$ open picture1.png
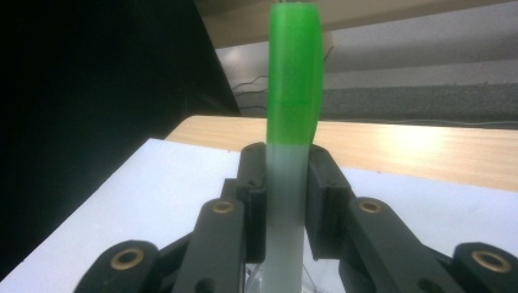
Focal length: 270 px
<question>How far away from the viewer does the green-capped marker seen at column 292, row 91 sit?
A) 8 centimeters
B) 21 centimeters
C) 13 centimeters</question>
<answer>A) 8 centimeters</answer>
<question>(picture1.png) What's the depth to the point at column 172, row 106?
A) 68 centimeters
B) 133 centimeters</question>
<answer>B) 133 centimeters</answer>
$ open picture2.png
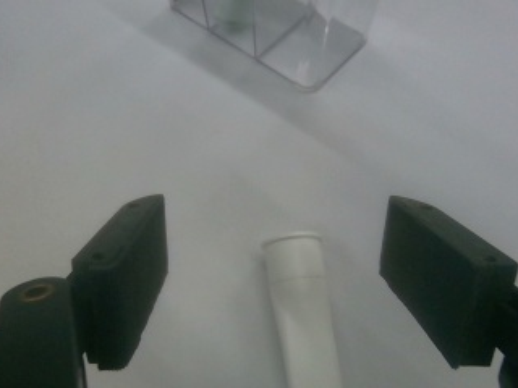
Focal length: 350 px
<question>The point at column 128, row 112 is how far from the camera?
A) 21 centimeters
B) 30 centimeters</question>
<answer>A) 21 centimeters</answer>
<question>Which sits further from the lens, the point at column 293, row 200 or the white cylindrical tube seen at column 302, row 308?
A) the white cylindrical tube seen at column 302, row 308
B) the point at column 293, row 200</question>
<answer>B) the point at column 293, row 200</answer>
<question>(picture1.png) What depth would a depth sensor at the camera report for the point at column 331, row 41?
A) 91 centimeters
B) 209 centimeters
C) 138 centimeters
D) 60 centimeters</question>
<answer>B) 209 centimeters</answer>
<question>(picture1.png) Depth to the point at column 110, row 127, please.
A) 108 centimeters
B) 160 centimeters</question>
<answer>A) 108 centimeters</answer>
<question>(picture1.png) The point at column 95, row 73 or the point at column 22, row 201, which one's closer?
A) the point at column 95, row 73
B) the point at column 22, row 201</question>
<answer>B) the point at column 22, row 201</answer>
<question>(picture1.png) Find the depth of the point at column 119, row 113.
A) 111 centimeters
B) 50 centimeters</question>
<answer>A) 111 centimeters</answer>
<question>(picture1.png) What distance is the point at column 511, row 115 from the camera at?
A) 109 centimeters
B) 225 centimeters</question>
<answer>A) 109 centimeters</answer>
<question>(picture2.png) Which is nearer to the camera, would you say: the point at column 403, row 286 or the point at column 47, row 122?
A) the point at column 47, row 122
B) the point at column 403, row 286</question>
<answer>B) the point at column 403, row 286</answer>
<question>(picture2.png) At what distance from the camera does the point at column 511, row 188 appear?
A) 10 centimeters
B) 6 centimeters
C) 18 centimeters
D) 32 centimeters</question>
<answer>C) 18 centimeters</answer>
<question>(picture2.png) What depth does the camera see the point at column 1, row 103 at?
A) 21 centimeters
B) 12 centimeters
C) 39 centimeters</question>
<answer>A) 21 centimeters</answer>
